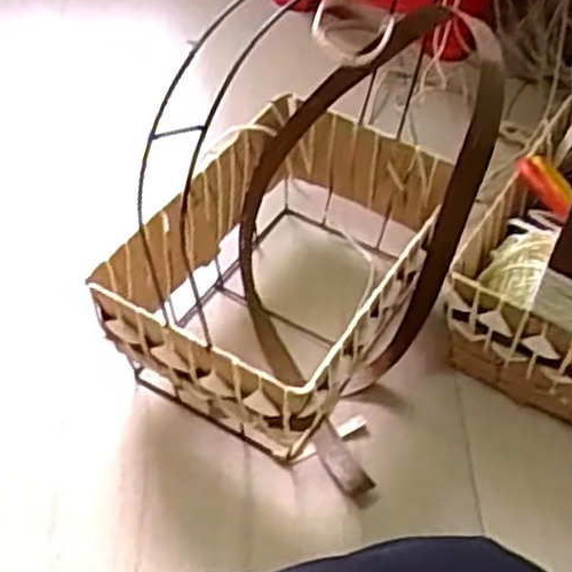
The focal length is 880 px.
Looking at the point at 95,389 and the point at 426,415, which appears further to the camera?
the point at 95,389

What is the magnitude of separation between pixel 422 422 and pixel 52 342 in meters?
1.380

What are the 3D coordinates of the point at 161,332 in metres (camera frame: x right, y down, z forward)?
(-0.107, 0.040, 0.771)

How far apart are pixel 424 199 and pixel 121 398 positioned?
1230mm

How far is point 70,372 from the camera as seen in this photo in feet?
6.791

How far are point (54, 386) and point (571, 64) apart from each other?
1.364 meters

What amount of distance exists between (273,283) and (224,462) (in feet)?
0.858

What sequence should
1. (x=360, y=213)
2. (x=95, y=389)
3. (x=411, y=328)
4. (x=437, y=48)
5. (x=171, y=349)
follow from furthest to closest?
(x=95, y=389) → (x=437, y=48) → (x=360, y=213) → (x=411, y=328) → (x=171, y=349)

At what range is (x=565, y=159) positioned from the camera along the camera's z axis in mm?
995

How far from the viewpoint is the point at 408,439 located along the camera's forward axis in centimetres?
87.4

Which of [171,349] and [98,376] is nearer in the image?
[171,349]

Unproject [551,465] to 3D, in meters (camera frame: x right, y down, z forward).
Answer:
(0.267, 0.180, 0.868)

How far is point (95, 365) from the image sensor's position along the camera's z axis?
2.074m

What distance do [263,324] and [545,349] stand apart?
1.024 ft

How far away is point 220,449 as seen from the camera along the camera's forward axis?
2.774 ft

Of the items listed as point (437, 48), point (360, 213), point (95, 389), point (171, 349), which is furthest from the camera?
point (95, 389)

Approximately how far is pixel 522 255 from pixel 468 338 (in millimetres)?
95

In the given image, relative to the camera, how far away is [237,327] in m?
0.989

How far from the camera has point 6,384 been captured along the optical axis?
6.760 ft

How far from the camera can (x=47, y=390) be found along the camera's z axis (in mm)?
2063

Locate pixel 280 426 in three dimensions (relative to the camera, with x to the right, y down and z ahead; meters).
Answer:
(-0.004, 0.119, 0.748)

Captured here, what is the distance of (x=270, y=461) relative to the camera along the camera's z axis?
2.740ft
